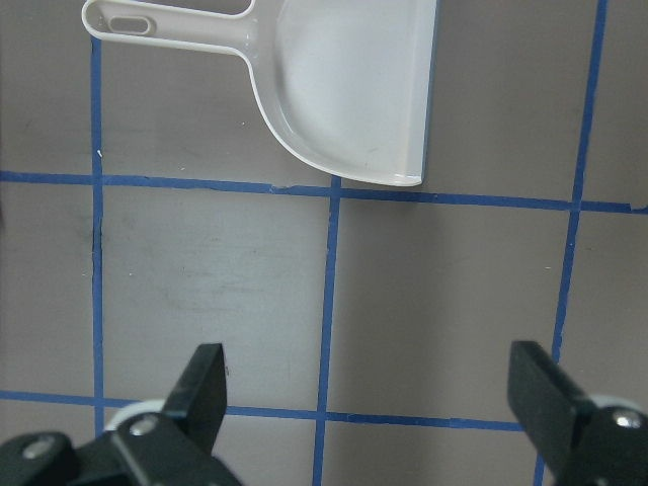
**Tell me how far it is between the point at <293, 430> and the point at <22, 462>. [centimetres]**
around 44.7 centimetres

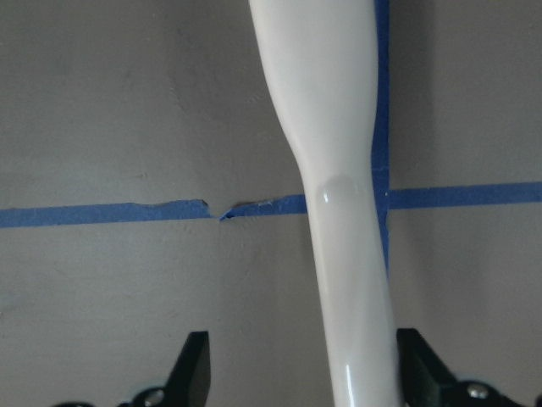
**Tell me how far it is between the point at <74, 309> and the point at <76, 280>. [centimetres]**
around 1.9 centimetres

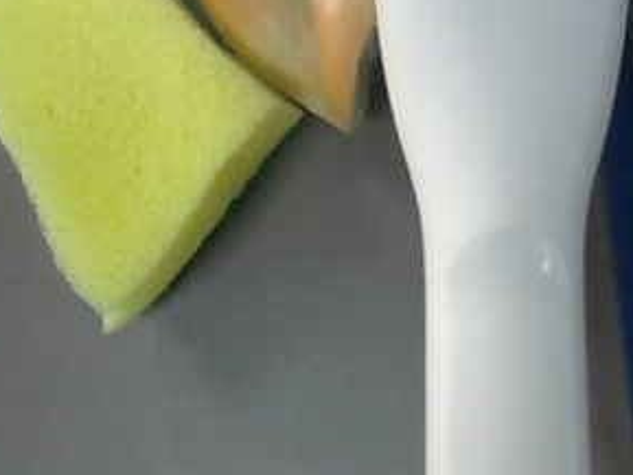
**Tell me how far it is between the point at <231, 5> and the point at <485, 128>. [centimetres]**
around 7.3 centimetres

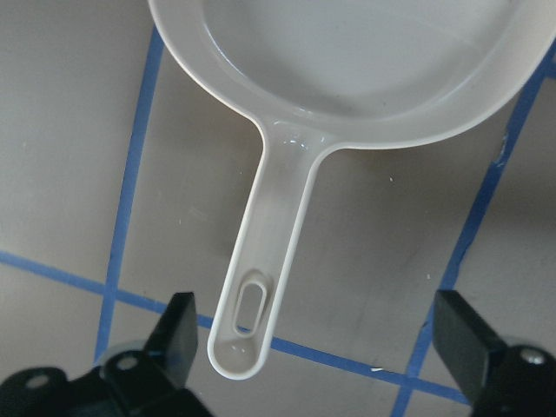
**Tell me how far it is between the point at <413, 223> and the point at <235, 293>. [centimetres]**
around 13.4 centimetres

